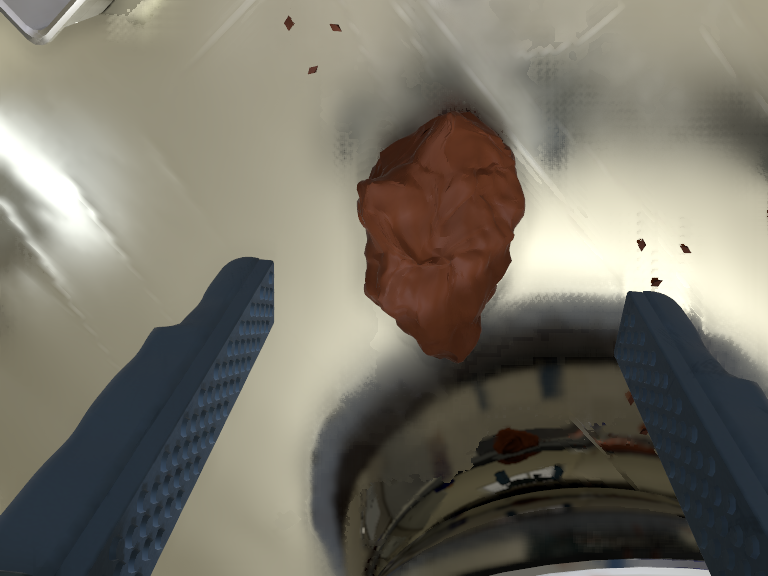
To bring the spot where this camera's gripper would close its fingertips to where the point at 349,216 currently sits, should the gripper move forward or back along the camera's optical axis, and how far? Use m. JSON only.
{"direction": "forward", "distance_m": 0.069}

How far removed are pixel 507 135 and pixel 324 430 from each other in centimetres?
12.9

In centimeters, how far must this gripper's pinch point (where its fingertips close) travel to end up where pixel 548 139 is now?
8.3

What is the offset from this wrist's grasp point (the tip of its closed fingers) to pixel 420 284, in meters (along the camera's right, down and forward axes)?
(-0.004, -0.005, 0.044)

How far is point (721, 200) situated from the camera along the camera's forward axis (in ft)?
0.738

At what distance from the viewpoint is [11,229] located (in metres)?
0.248

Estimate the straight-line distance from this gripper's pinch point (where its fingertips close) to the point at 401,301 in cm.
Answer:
4.5

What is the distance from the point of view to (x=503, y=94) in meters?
0.217

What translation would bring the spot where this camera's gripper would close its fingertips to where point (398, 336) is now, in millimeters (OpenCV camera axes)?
(-9, 13, 86)

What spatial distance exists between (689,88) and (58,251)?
21.4 cm

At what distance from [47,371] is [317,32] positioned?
0.537ft

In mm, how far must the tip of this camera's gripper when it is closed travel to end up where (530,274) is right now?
81

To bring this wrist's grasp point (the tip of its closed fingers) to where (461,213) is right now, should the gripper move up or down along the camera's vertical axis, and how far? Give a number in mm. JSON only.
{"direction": "up", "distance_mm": 26}

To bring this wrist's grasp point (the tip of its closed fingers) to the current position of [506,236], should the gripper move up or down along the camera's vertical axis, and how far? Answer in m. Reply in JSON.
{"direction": "up", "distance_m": 0.020}

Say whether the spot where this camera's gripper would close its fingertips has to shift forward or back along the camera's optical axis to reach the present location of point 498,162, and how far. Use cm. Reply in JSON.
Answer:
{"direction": "forward", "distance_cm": 4.2}

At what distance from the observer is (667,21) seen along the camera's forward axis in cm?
20.5

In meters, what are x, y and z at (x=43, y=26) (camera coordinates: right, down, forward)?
(-0.091, -0.070, 0.190)

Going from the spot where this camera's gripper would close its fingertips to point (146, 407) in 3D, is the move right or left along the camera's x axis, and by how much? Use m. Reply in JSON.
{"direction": "left", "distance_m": 0.050}

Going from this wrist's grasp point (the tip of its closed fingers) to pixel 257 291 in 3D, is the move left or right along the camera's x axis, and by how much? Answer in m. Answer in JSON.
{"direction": "left", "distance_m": 0.041}

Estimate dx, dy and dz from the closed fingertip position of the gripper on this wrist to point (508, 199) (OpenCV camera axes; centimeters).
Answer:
(2.3, -3.1, 4.5)
